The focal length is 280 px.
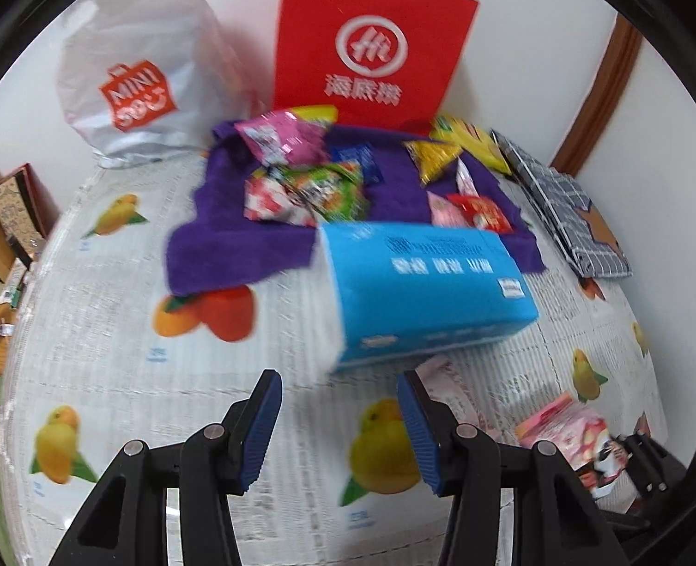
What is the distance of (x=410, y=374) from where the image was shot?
11.1 cm

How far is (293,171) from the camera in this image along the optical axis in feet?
0.783

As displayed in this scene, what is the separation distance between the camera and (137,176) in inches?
10.61

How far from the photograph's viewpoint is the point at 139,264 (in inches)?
7.91

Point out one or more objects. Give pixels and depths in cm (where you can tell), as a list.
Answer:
- tissue pack [423,279]: 16.7 cm
- grey checked pouch [571,214]: 39.8 cm
- white MINISO plastic bag [136,85]
- purple towel [234,242]: 19.0 cm
- red paper bag [372,53]

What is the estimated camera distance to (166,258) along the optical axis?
0.600ft

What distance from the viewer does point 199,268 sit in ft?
0.618

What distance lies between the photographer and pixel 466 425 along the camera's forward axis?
0.075 m

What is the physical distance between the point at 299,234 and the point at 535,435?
0.214 metres

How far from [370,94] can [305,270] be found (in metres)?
0.258

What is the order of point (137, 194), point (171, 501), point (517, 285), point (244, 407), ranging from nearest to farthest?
point (244, 407) < point (171, 501) < point (517, 285) < point (137, 194)

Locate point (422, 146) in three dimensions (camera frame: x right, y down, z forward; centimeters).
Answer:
(9.6, -17.6, 32.7)

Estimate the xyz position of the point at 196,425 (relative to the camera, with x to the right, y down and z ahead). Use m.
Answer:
(-0.096, 0.088, 0.143)

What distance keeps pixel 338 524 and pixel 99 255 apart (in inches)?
11.90

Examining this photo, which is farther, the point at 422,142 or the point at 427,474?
the point at 422,142

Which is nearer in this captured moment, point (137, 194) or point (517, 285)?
point (517, 285)

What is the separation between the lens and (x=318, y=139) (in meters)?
0.261

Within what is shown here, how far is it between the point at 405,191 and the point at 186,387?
0.968 feet
